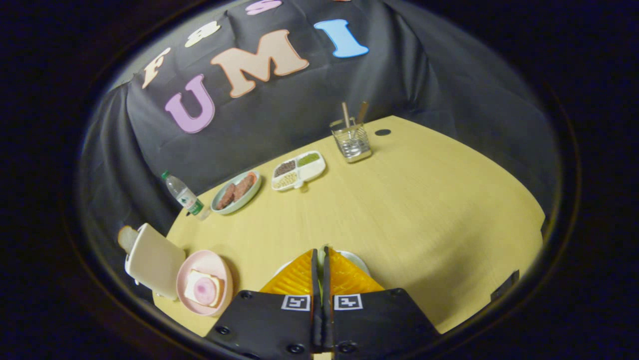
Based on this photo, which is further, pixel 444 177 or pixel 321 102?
pixel 321 102

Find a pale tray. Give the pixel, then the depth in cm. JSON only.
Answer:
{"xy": [357, 258], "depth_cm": 19.4}

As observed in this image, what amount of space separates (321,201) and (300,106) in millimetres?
536

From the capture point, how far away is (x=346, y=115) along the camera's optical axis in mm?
433

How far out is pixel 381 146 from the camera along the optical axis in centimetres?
44.0

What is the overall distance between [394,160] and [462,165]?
0.17 meters

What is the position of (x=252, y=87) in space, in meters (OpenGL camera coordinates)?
(-0.314, 0.497, -0.541)

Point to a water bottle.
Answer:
(184, 196)

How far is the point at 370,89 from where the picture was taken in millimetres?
572

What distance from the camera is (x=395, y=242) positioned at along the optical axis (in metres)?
0.20

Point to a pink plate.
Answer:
(186, 280)

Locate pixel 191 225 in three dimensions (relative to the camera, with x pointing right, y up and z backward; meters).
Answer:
(-0.515, -0.175, -0.466)

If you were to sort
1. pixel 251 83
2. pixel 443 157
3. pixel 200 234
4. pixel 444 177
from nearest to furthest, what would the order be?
1. pixel 444 177
2. pixel 443 157
3. pixel 200 234
4. pixel 251 83

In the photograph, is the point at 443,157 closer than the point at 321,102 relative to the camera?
Yes

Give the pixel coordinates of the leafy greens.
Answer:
(320, 261)

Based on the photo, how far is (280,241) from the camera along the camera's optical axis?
0.28 metres

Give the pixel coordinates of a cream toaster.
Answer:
(156,261)

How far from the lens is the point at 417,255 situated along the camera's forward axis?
169 millimetres

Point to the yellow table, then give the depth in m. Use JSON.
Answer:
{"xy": [424, 215], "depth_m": 0.214}

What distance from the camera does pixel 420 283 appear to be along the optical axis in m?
0.14

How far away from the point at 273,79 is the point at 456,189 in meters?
0.77

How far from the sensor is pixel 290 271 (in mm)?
102

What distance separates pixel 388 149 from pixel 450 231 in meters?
0.30
